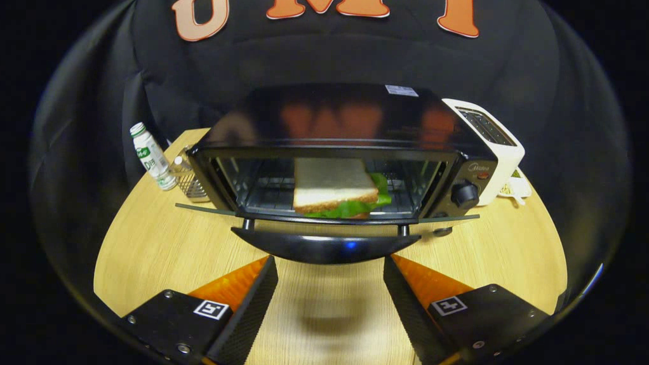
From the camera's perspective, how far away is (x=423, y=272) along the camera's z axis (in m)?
0.11

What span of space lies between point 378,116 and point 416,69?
0.47 metres

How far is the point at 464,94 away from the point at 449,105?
0.31m

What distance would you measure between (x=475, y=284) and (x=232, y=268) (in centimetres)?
38.7

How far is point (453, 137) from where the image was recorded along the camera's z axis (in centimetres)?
18.3

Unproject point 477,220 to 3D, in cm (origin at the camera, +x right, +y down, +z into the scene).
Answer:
(29.4, 8.7, 31.5)

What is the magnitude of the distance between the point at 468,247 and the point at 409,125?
0.873 feet

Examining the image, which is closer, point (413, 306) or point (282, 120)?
point (413, 306)

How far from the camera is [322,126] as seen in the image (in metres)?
0.20

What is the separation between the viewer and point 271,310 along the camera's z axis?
227 millimetres

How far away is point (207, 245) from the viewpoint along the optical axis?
303mm

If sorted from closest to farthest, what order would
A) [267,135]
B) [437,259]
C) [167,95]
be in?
[267,135] < [437,259] < [167,95]

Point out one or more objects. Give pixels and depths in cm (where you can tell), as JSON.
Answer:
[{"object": "door handle", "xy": [326, 247]}, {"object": "metal mesh holder", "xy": [190, 179]}, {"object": "wooden table", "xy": [156, 244], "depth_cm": 29.2}, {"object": "toaster oven", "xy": [333, 148], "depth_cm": 17.4}]

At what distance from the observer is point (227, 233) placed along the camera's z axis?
12.68 inches

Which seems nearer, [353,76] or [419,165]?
[419,165]

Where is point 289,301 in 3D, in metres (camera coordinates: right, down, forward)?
(-0.048, 0.189, 0.239)

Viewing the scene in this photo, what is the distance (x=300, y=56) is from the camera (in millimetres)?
508

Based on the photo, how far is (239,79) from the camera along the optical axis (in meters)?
0.58
